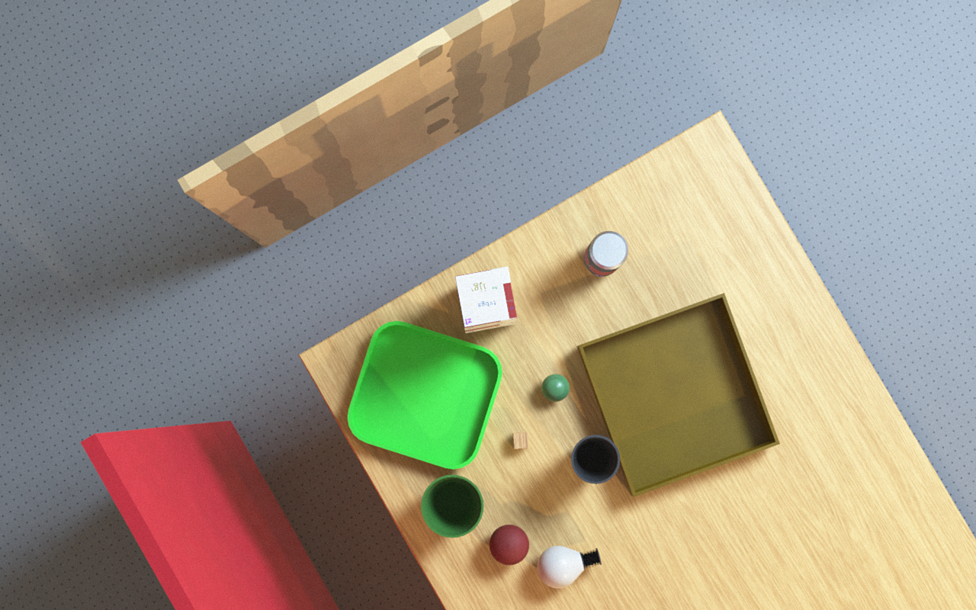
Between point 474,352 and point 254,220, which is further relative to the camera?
point 254,220

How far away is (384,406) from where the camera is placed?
2.30 m

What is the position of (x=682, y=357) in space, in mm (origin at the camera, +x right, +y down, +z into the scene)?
(278, 75, 2306)

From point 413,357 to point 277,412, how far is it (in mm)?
721

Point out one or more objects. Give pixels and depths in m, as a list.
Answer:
- box (486, 300): 2.121 m

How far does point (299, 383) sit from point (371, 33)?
26.14 inches

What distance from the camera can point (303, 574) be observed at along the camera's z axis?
2775 mm

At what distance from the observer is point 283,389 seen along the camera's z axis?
116.52 inches

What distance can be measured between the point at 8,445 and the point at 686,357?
1.34 m

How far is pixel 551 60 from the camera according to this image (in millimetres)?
2769

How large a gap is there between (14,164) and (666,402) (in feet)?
4.53

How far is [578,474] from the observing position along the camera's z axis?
86.35 inches

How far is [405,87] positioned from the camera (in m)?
2.31

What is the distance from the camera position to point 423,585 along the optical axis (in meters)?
2.94

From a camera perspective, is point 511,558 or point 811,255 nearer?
point 511,558

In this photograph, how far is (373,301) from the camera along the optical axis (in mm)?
2969

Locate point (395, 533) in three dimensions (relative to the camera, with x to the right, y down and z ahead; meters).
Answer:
(-0.170, 0.418, 2.945)

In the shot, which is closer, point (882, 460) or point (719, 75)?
point (882, 460)
